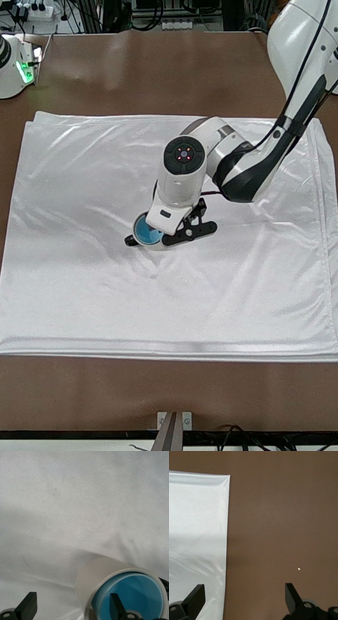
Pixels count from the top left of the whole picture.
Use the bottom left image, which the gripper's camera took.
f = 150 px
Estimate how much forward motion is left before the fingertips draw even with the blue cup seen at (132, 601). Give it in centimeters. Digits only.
4.5
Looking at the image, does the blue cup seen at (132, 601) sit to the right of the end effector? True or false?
True.
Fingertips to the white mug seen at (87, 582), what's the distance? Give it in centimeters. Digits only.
3.3
